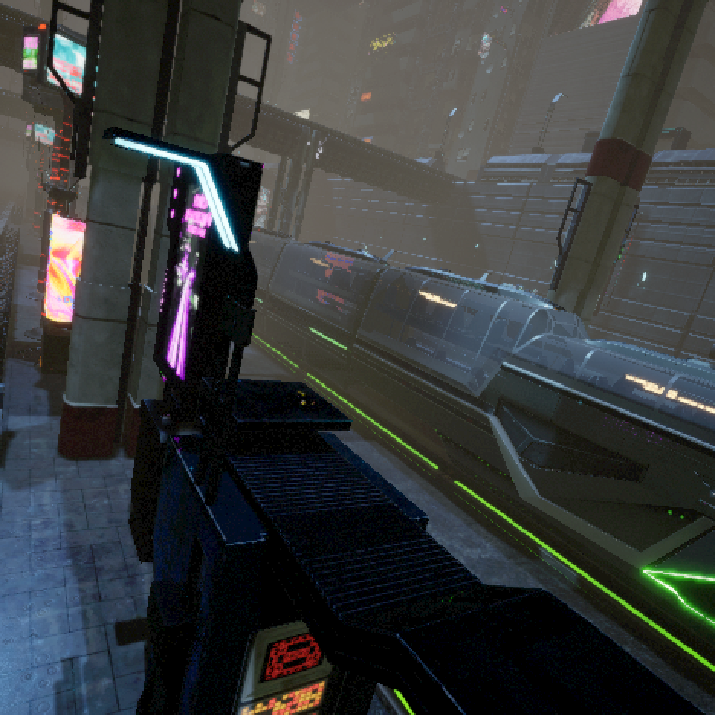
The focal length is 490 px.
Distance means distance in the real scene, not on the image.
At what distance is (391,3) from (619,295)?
2201 inches

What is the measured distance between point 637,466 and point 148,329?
10351 millimetres

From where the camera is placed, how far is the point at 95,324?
29.2ft

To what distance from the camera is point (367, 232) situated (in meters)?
48.5

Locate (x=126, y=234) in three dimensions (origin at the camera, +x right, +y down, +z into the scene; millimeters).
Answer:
(-4319, -2272, 8775)

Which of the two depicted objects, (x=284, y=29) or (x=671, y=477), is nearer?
(x=671, y=477)

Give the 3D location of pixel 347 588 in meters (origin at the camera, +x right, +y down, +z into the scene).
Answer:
(-0.07, 1.32, 2.75)

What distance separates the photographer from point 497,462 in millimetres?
13213

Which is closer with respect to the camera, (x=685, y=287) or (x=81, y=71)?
(x=81, y=71)

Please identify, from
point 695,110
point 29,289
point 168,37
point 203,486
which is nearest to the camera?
point 203,486

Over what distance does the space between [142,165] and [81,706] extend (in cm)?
810

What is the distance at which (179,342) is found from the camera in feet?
22.8

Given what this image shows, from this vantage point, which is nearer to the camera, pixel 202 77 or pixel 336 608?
pixel 336 608

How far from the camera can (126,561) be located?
7220mm

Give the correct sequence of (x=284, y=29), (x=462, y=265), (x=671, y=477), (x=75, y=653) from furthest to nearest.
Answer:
(x=284, y=29), (x=462, y=265), (x=671, y=477), (x=75, y=653)

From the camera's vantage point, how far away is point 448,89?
58736 millimetres

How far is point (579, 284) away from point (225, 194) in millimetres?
16275

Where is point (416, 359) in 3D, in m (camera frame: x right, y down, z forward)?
(1.78, 0.09, 15.61)

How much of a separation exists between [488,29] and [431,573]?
212 ft

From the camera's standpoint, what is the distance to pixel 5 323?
501 inches

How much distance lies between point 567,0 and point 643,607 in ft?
186

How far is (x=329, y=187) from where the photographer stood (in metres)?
54.8

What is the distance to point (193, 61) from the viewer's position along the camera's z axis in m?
8.52
